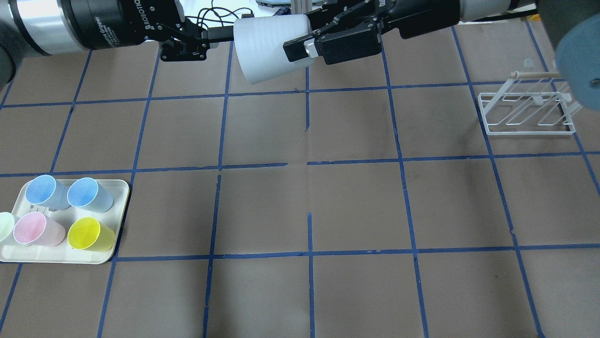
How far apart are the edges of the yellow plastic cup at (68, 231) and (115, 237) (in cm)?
9.8
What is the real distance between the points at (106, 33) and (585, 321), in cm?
100.2
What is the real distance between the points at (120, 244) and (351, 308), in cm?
58.6
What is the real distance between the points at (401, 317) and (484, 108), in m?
0.602
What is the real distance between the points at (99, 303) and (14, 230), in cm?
26.3
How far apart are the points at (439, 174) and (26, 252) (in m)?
1.067
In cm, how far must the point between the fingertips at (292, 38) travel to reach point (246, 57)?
6.2
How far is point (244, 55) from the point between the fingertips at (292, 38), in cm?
6.3
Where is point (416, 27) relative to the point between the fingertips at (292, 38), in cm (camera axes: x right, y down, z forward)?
12.7, 1.4, -6.2
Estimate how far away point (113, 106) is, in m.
0.997
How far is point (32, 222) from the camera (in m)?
0.803
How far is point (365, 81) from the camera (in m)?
0.985
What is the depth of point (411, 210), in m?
0.817
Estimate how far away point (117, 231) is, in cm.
82.9
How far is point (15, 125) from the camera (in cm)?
99.2
